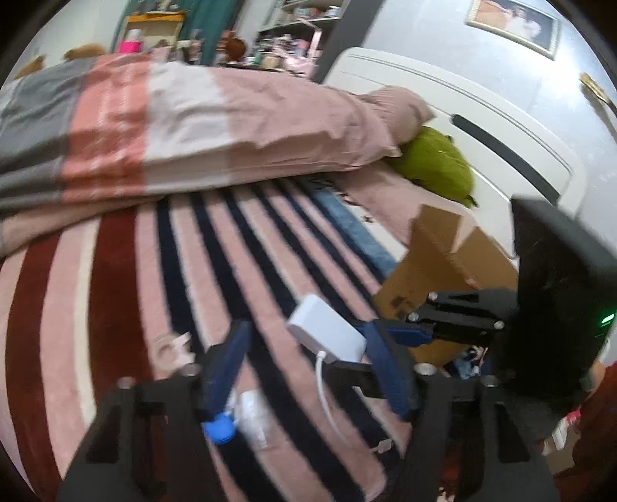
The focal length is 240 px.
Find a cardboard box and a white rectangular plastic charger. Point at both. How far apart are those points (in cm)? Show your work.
Cardboard box: at (431, 265), depth ≈ 24.7 cm
White rectangular plastic charger: at (316, 324), depth ≈ 13.9 cm
Gap in the image plane ≈ 14.2 cm
Depth gap = 24.7 − 13.9 = 10.8 cm
Total distance = √(gap in the image plane² + depth gap²) = √(14.2² + 10.8²) = 17.8 cm
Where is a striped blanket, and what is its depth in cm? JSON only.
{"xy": [204, 260], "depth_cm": 30.8}
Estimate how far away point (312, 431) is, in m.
0.194
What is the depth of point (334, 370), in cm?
13.1
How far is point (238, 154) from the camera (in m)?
0.393
